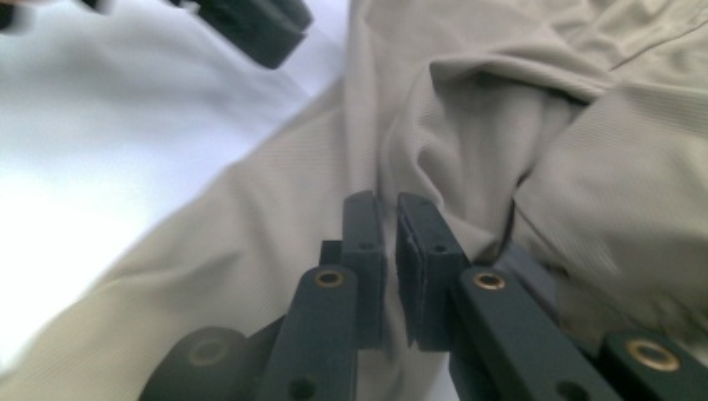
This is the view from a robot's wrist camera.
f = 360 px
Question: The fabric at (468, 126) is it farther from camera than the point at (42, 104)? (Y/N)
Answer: N

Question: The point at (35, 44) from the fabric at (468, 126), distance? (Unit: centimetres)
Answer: Straight line: 23.6 centimetres.

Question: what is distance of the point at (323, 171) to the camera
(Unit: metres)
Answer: Close to 0.132 metres.

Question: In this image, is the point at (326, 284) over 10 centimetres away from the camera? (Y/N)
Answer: N

